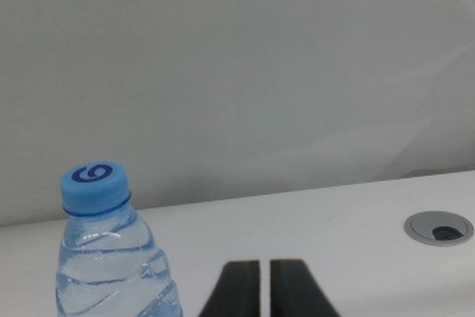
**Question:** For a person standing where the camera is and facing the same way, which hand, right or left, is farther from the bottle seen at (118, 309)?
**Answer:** Right.

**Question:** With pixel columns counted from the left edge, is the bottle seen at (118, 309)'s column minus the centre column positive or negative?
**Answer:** Negative.

